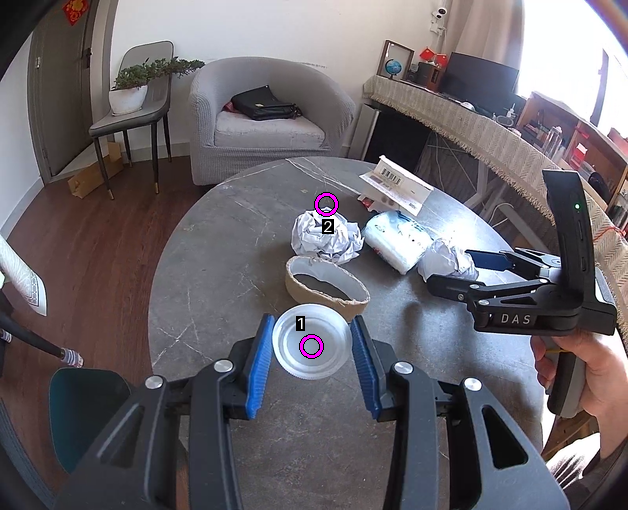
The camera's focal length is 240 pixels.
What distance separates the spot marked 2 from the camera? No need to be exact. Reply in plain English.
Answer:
Roughly 0.27 metres.
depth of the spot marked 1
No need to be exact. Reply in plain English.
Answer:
The camera is 0.11 metres from the spot marked 1.
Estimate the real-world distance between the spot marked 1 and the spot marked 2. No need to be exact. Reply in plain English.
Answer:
approx 0.19 metres
